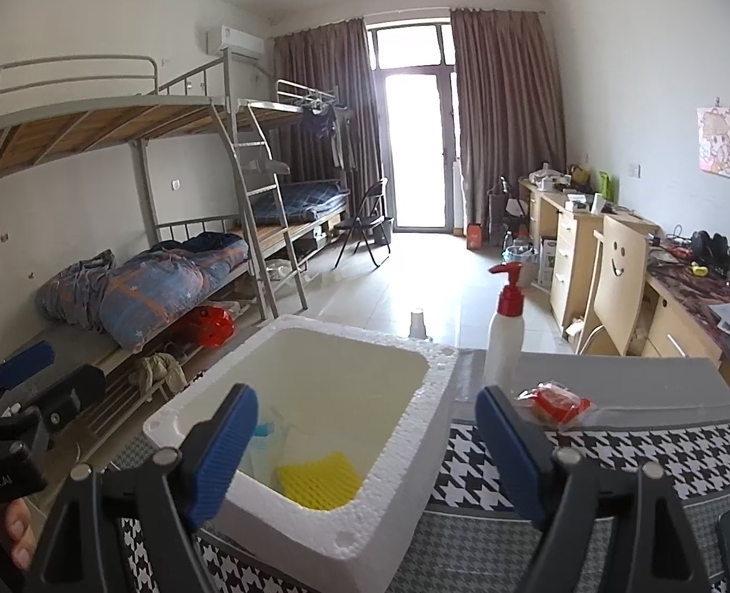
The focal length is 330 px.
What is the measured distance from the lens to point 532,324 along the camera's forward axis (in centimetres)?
192.6

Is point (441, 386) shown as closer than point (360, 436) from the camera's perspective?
Yes

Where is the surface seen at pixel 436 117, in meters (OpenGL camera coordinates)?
(0.820, 2.051, -3.329)

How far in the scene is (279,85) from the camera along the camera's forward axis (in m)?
2.236

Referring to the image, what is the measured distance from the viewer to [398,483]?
0.474ft

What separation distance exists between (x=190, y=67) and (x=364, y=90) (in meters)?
1.924

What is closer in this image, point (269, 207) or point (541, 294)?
point (541, 294)

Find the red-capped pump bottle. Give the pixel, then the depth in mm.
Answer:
[505,332], 308 mm

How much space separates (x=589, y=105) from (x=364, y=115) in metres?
2.392

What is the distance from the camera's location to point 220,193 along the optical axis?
9.790 feet

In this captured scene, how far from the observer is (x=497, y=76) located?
9.121ft

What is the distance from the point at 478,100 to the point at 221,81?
2.723 meters

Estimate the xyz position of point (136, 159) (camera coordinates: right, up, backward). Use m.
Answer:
(-1.774, 1.070, -1.962)

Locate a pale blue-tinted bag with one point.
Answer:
[268, 438]

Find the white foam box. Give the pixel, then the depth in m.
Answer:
[311,419], 0.309 m

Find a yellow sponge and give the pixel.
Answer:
(319, 481)

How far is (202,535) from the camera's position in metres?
0.242

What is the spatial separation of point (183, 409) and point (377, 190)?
2.877 metres

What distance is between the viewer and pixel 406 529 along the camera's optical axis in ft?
0.633

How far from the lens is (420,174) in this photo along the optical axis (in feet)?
12.033

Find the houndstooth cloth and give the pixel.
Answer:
(662, 451)

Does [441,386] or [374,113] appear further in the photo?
[374,113]
